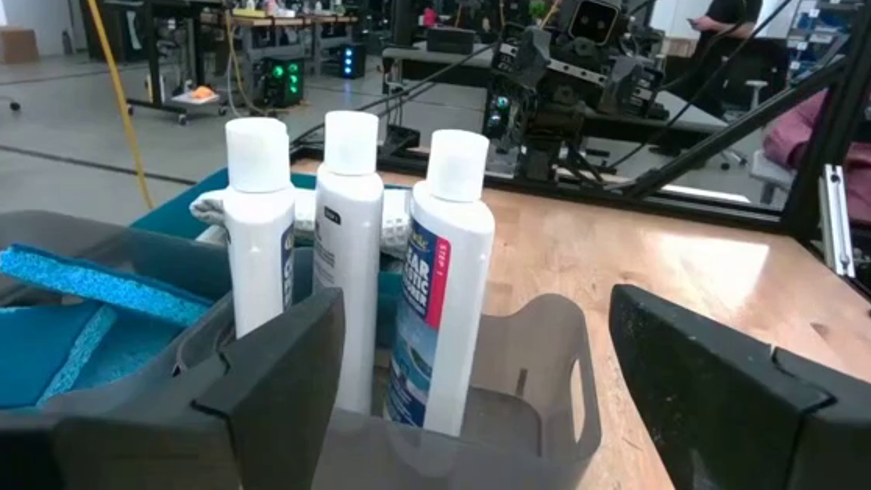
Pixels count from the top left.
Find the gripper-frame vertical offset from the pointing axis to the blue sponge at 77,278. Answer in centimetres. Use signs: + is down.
6.9

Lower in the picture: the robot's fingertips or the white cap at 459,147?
The robot's fingertips

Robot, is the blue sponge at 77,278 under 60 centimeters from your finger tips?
Yep

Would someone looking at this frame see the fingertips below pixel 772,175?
Yep

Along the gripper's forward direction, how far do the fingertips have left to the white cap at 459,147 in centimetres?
12.8

